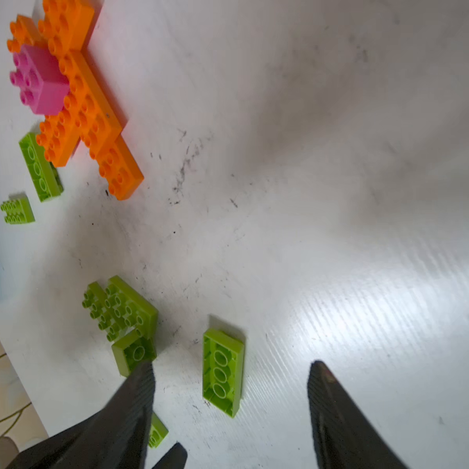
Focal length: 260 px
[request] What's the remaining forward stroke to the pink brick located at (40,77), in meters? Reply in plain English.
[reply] To be level with the pink brick located at (40,77), the gripper must still advance 0.145 meters.
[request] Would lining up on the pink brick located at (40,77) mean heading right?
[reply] No.
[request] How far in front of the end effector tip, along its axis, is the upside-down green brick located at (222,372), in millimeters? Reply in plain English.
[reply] Measured along the approach axis, the fingertips are short of the upside-down green brick located at (222,372) by 77 millimeters.
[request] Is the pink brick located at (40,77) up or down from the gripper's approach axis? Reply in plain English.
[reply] For pointing at the pink brick located at (40,77), the required vertical shift in the end effector's frame is up.
